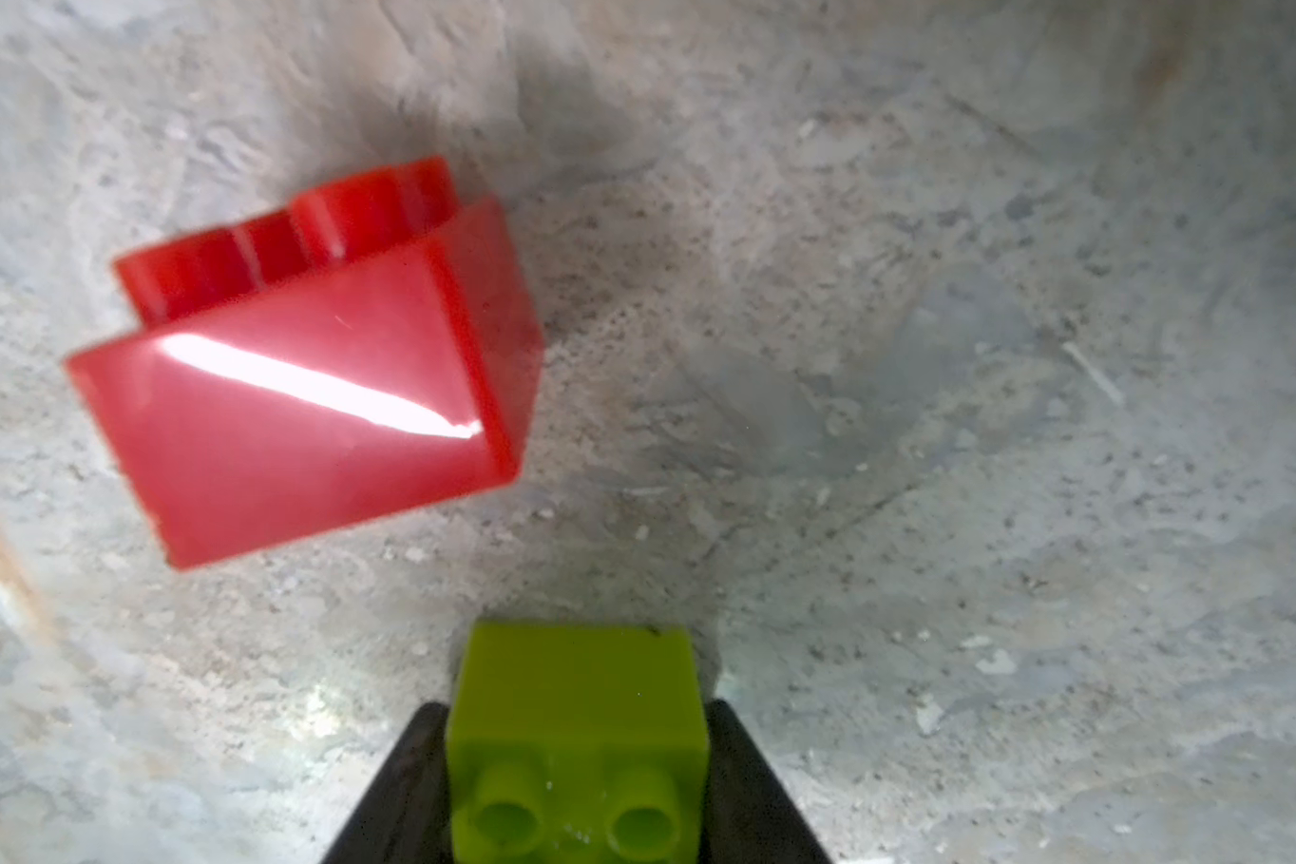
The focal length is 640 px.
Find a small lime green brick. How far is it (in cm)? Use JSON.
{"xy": [578, 731], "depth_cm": 7.9}
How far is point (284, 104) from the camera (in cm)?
7.3
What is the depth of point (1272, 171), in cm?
7.5
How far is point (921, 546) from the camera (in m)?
0.091
